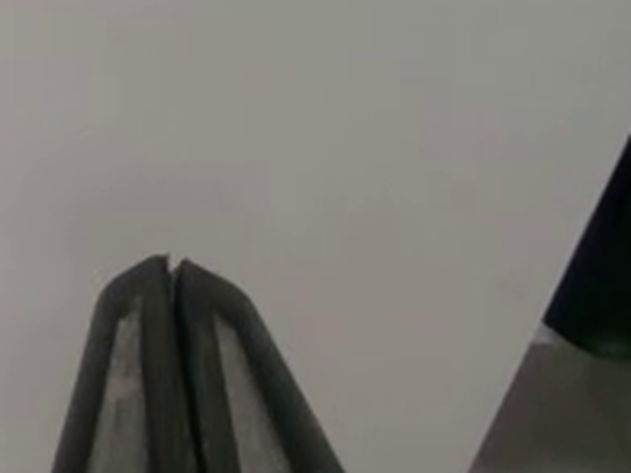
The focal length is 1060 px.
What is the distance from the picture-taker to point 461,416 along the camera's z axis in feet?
1.33

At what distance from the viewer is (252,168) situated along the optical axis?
12.61 inches

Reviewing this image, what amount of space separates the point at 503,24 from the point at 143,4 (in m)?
0.10

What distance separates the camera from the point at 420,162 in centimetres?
33.5

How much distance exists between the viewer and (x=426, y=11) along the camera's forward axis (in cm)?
30.7

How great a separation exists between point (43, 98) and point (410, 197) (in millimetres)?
119

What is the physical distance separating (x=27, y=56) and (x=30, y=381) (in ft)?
0.39

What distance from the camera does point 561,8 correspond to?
12.51 inches

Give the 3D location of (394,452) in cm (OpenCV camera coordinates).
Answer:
(2.9, 8.2, 40.9)

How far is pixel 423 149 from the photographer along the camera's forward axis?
0.33m

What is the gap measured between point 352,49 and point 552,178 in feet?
0.27

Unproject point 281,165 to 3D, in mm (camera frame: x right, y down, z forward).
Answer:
(-11, -21, 322)

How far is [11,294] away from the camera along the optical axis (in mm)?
321

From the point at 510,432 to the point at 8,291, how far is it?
18.68 inches

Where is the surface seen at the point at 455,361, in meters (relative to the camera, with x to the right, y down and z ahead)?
(0.048, 0.045, 0.390)

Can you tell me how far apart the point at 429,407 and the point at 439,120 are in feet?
0.39

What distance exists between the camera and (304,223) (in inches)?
13.25

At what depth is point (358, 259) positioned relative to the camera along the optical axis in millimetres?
351
